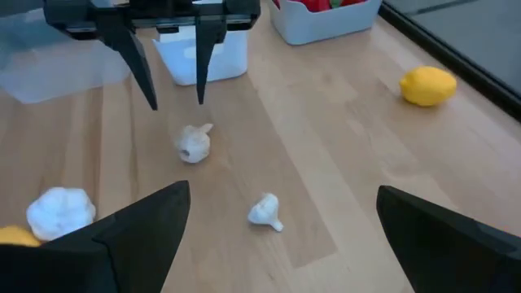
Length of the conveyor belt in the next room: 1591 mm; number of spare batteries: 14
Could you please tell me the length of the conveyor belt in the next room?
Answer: The conveyor belt in the next room is 1591 mm long.
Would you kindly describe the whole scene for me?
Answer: Two dark gripper fingers reach in from the bottom corners, and another black gripper hangs down at the top left. Between them, on a wood-patterned surface, are small whitish objects that look like garlic bulbs, with a yellow lemon-like item off to the right. Pale plastic containers stand along the top, one of them holding something red.
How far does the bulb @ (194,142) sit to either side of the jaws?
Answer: left: 0.09 metres
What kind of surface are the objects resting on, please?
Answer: A brown wood-patterned surface
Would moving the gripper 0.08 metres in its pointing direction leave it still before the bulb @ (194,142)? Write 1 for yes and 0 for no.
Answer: 1
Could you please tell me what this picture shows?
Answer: It shows a robot gripper over a wooden surface with a few small whitish objects, a yellow lemon-like item and some plastic containers.
